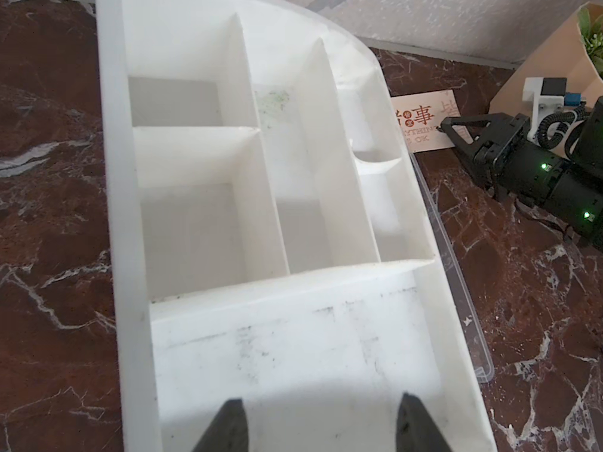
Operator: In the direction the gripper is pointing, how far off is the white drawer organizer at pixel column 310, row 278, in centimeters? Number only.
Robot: 7
